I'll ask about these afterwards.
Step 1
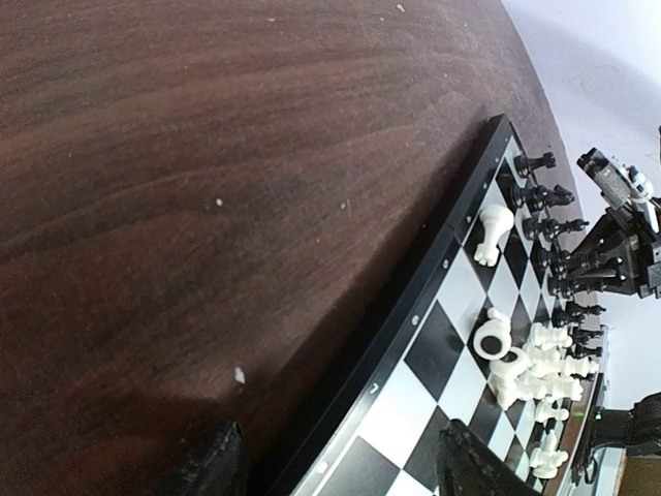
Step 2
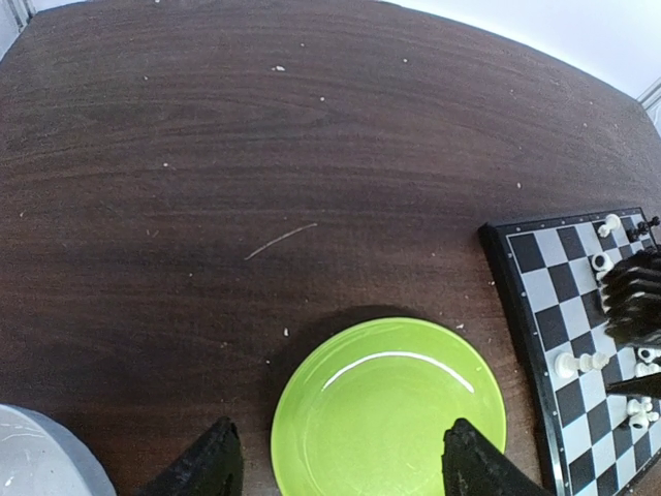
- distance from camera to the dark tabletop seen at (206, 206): 228 mm
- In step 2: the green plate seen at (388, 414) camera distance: 200 mm
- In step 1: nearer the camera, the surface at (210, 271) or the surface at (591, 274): The surface at (210, 271)
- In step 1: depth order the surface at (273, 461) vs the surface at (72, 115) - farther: The surface at (273, 461)
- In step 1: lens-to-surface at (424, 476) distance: 125 mm
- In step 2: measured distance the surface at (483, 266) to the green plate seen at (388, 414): 136 mm
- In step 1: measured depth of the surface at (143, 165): 86 mm
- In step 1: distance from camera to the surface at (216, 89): 102 mm
